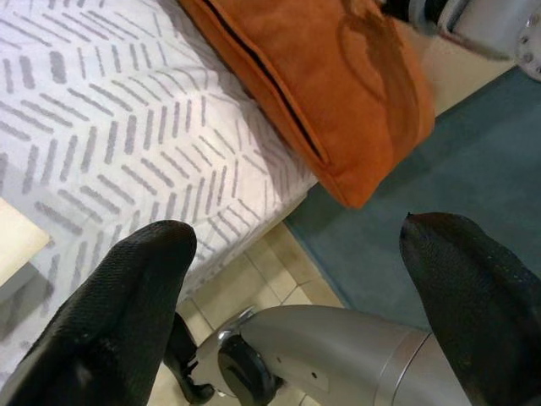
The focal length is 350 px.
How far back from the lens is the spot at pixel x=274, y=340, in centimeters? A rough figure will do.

approx. 35 cm

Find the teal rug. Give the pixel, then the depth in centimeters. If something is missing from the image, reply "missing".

x=456, y=152, 58 cm

